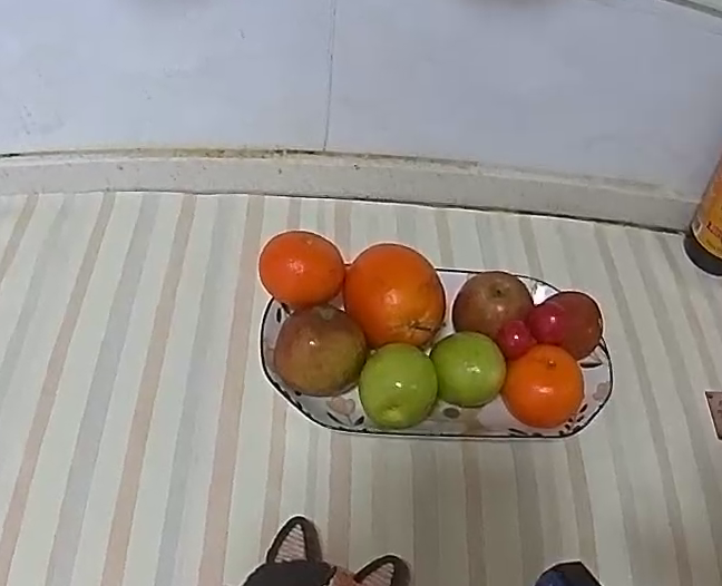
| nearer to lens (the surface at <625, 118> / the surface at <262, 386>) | the surface at <262, 386> |
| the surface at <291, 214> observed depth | 63.2 cm |
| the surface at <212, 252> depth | 58.9 cm |
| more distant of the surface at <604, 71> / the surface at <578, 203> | the surface at <578, 203> |
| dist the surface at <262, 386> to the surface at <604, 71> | 40.3 cm |
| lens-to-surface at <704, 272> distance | 65.3 cm |
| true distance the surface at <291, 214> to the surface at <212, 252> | 8.7 cm |
